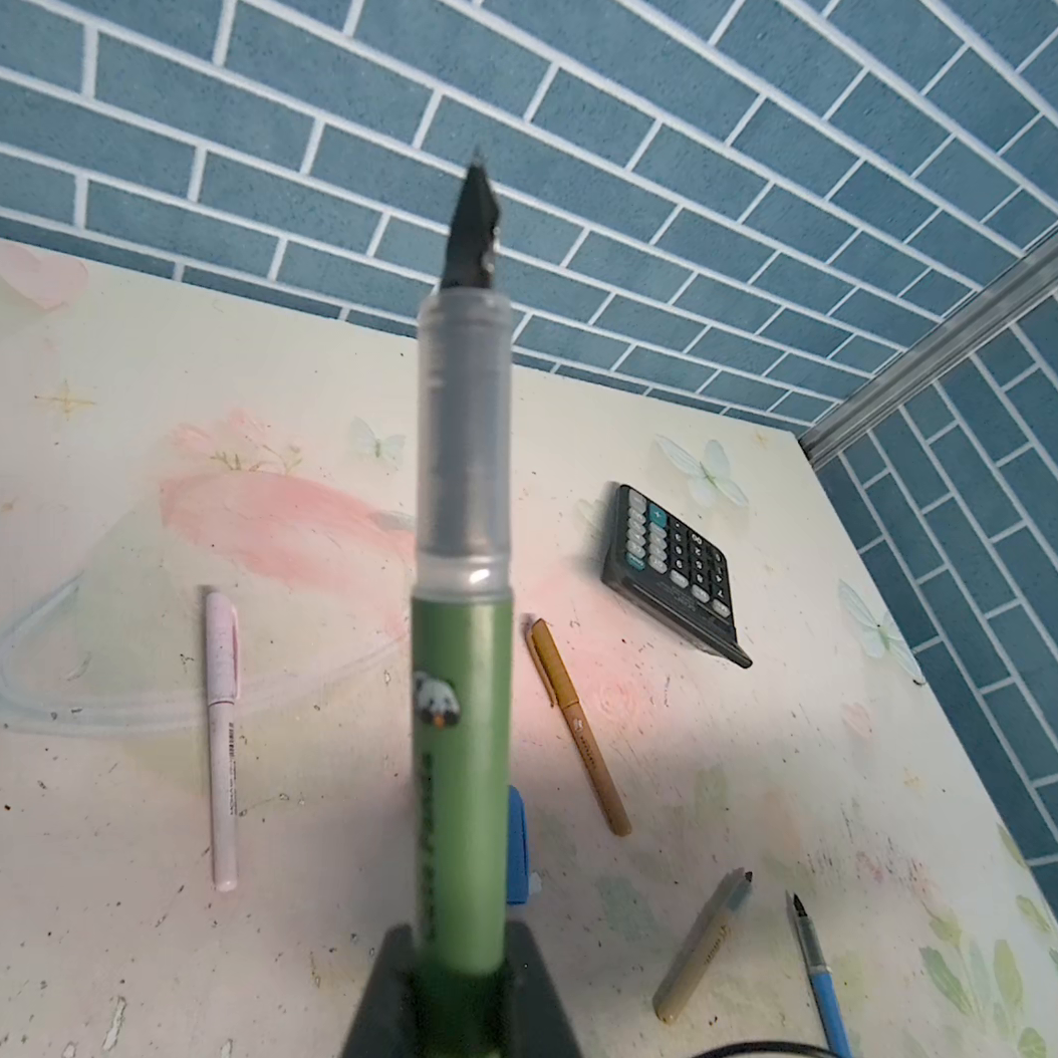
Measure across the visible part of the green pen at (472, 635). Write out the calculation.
Actual size: about 1.1 cm
Endpoints: (412, 635), (513, 635)
Size in pixels = 513 - 412 = 101 px
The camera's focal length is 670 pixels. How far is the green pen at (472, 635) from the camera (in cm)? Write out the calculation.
Distance = focal length * actual size / size in pixels = 670 * 1.1 / 101 = 7.3 cm
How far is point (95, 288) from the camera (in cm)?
43.4
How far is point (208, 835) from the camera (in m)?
0.315
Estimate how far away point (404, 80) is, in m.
0.405
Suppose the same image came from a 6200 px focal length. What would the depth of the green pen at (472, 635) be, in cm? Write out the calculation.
Distance = focal length * actual size / size in pixels = 6200 * 1.1 / 101 = 67.5 cm
